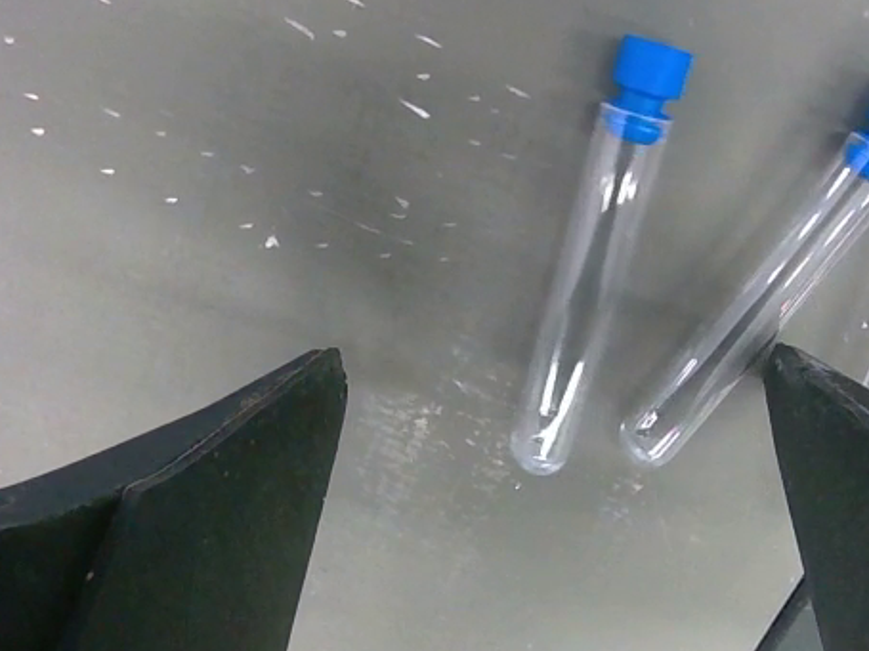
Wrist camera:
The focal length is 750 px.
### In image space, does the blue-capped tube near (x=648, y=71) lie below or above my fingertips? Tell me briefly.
In the image, the blue-capped tube near (x=648, y=71) is above the fingertips.

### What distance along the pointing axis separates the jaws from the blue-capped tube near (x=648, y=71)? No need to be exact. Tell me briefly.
28 mm from the fingertips.

